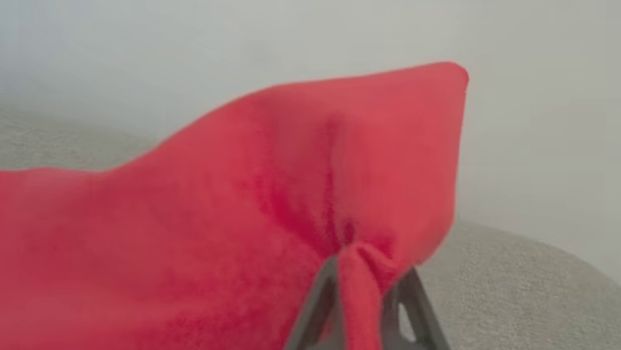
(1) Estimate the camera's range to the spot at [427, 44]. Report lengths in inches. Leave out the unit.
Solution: 15.9
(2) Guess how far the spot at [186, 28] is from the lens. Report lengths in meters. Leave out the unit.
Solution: 0.423
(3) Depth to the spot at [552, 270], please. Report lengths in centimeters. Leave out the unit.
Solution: 31.9
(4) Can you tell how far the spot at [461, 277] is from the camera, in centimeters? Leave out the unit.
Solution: 28.8
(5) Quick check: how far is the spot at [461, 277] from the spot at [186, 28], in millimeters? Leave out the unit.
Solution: 262
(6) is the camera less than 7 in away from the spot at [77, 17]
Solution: no
